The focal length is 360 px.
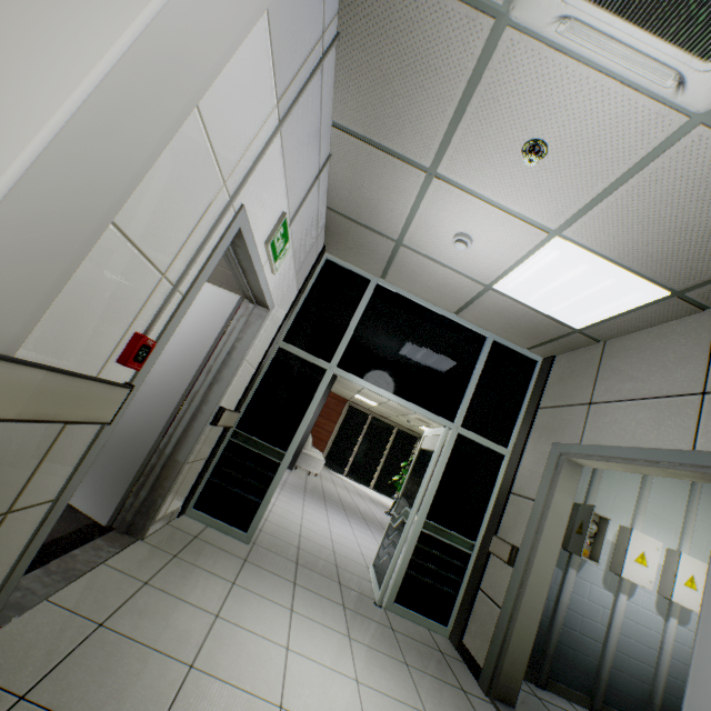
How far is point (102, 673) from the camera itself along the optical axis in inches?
60.6

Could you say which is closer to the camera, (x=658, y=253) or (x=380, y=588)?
(x=658, y=253)

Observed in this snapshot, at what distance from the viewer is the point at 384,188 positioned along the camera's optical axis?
9.55 ft

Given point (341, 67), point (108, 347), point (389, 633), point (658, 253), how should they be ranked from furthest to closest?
point (389, 633) > point (658, 253) > point (341, 67) > point (108, 347)

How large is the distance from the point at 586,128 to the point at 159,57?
1.99m

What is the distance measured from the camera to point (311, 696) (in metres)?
1.99

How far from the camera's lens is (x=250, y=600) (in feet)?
8.67

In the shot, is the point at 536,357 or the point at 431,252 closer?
the point at 431,252

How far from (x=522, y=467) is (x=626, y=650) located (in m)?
2.15

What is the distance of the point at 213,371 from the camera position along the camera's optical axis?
9.96 ft

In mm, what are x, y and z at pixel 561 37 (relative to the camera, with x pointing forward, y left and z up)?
(1536, -890, 1375)

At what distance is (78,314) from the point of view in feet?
3.72

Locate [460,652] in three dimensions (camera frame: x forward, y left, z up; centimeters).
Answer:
(341, -101, -285)

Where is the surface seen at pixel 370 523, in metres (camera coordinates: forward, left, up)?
(7.93, -0.33, -3.75)

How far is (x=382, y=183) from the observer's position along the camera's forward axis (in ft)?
9.44

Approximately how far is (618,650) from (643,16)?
17.2 feet

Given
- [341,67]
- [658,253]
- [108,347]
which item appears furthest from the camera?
[658,253]

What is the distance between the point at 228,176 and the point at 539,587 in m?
3.81

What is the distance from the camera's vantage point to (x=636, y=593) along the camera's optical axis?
3.87 meters

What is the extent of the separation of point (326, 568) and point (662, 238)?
4.25m

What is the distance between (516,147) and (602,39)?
648 mm

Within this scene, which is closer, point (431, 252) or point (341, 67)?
point (341, 67)

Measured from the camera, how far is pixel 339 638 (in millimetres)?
2705
